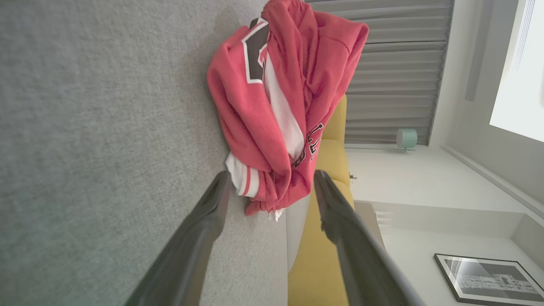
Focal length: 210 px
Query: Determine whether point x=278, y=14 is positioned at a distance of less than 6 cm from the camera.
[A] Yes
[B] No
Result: [B] No
